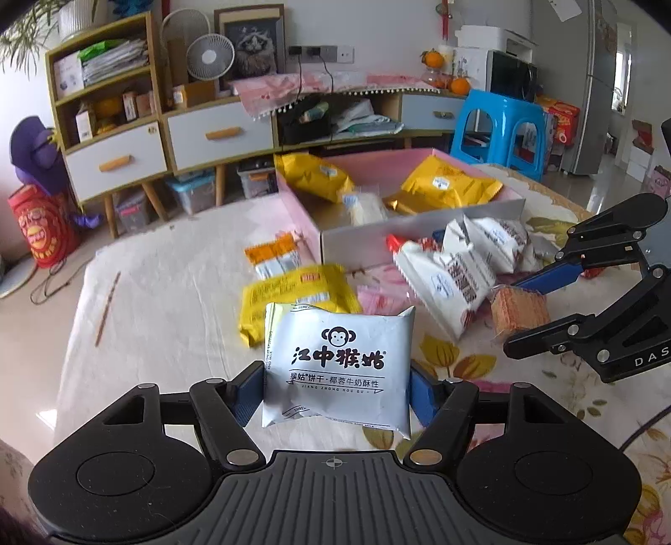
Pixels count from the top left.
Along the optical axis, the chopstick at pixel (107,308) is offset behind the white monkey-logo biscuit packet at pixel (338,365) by 4.9 in.
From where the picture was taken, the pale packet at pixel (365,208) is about 13.1 in away.
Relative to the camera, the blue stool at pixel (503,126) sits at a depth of 38.2 in.
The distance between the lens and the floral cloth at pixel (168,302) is 10.3 in.
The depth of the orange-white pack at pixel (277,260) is 11.3 in.
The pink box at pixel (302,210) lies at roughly 11.4 in from the camera.
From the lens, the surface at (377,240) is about 10.7 in away.
